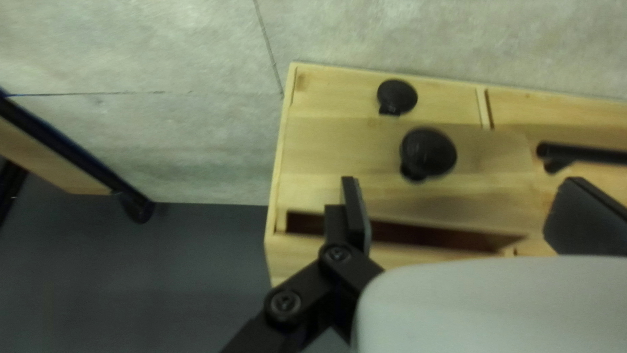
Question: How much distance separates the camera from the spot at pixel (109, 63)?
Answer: About 325 mm.

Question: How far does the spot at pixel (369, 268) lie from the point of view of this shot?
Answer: About 97 mm.

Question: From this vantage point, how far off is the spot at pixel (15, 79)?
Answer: About 357 mm.

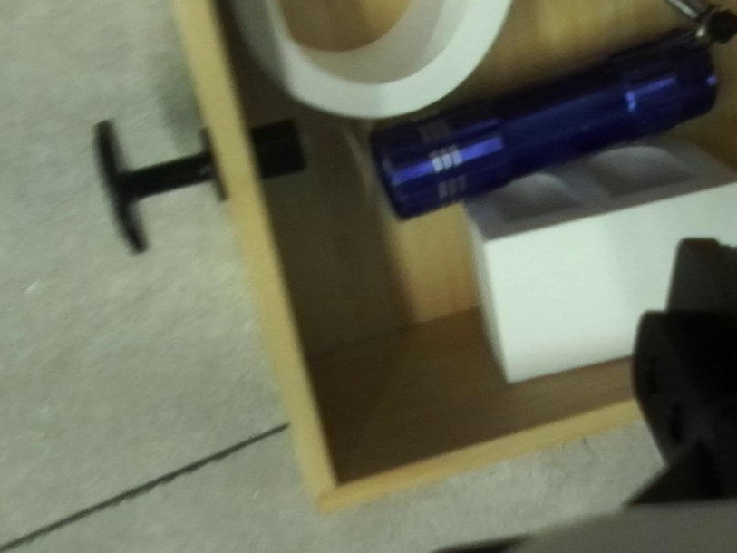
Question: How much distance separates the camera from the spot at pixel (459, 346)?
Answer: About 264 mm.

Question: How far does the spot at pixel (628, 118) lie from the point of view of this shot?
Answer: About 245 mm.

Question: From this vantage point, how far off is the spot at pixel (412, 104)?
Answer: About 224 mm.

